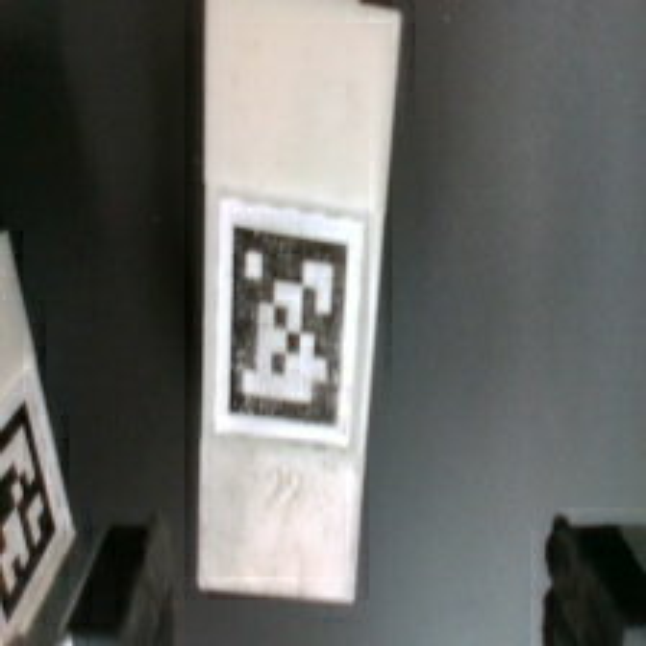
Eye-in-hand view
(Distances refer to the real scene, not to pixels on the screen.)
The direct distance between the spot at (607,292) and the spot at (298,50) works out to 0.089 metres.
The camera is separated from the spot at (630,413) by 0.122 metres.
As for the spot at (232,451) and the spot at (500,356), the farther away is the spot at (500,356).
